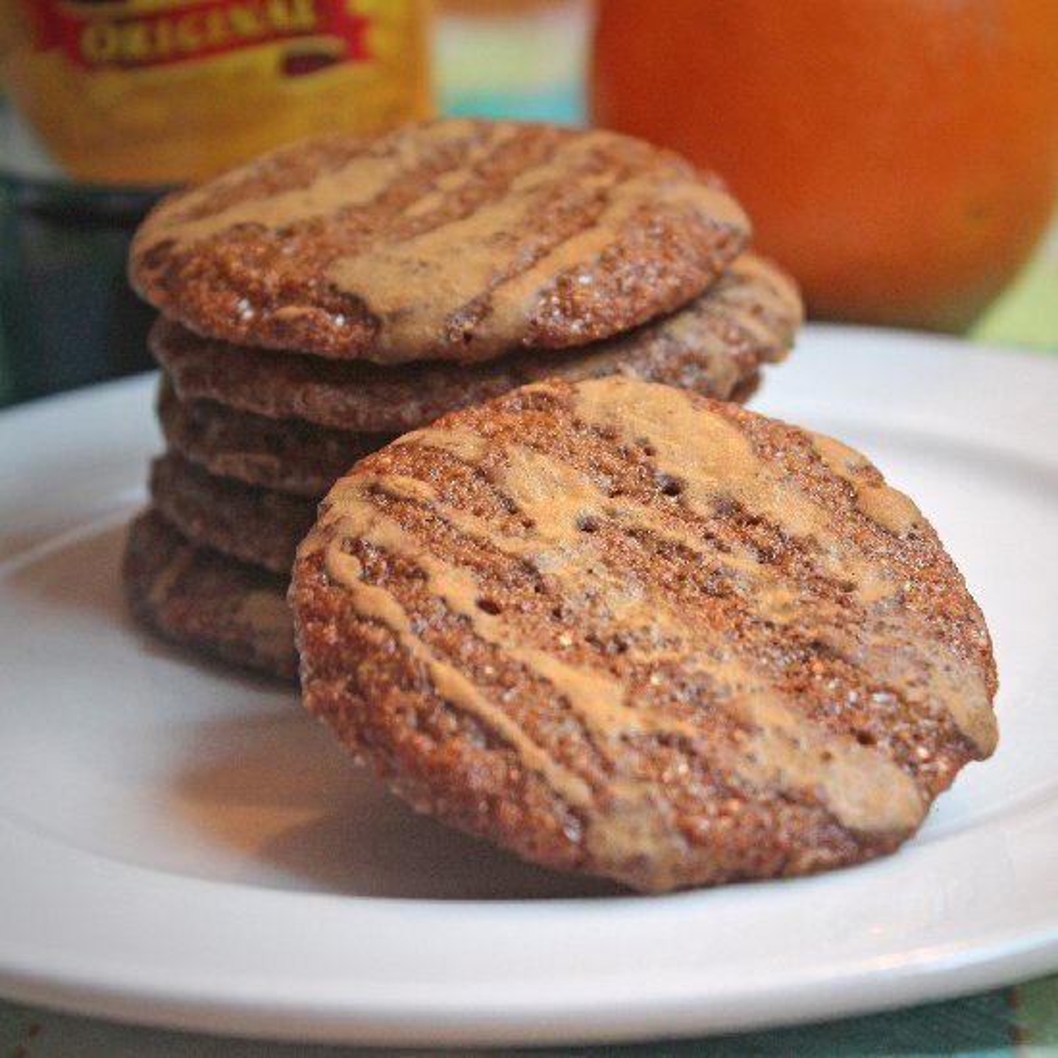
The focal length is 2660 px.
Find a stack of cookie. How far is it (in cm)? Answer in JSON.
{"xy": [406, 329], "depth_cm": 30.5}
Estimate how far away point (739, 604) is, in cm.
27.9
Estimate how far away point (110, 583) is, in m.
0.358
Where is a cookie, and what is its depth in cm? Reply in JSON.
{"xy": [643, 637], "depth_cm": 27.2}
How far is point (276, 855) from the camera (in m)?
0.283
